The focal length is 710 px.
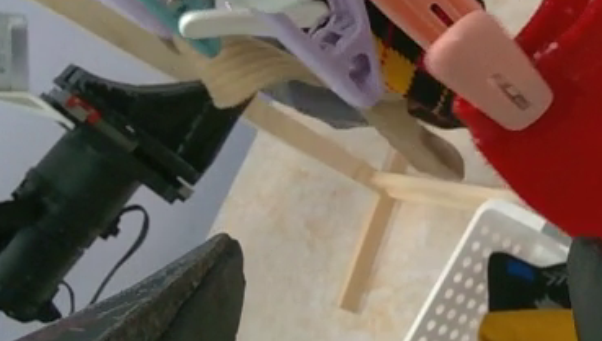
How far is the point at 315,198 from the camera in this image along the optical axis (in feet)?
2.819

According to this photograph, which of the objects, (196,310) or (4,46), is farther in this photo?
(4,46)

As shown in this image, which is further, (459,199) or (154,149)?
(459,199)

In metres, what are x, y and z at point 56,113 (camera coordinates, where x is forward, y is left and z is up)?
(0.442, 0.140, 0.034)

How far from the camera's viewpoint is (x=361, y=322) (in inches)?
28.65

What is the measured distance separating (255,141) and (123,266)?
23.9 centimetres

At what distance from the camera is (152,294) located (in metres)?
0.113

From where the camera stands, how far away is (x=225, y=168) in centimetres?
102.9

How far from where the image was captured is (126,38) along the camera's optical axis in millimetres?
567

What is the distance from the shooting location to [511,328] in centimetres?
50.3

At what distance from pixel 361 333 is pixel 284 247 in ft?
0.600

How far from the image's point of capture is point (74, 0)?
547mm

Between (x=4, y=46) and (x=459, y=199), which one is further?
(x=459, y=199)

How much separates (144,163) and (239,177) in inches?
21.11

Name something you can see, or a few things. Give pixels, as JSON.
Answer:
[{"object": "pink plastic clip", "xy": [478, 56]}]

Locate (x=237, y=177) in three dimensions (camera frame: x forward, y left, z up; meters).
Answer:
(1.008, 0.083, -0.008)

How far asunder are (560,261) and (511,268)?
0.056 m

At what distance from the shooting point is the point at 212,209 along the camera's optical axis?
1.028 m
